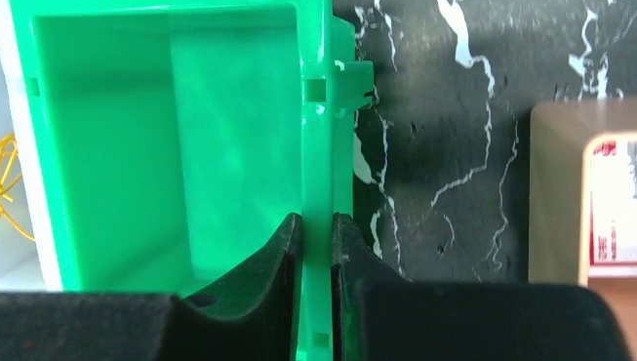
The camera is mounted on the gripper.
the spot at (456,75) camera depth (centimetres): 18.9
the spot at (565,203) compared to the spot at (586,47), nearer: spot at (565,203)
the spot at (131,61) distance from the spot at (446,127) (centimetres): 14.9
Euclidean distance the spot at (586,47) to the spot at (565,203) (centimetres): 8.6
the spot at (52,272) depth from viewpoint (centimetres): 19.1
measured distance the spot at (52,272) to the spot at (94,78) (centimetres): 8.7
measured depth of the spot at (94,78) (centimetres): 17.9
